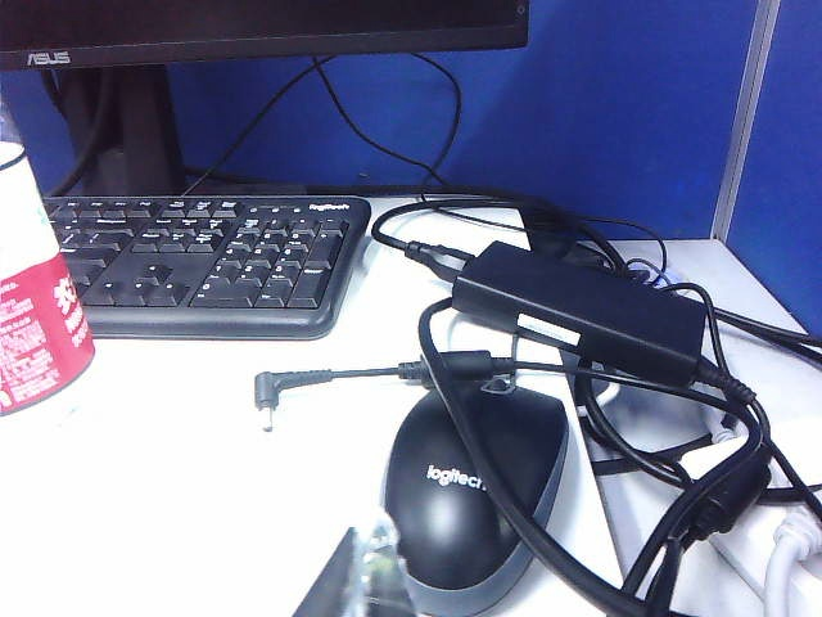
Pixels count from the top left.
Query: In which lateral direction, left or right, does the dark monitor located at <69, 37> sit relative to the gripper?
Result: Left, no doubt.
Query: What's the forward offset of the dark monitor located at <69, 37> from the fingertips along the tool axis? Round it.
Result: It's 14 inches.
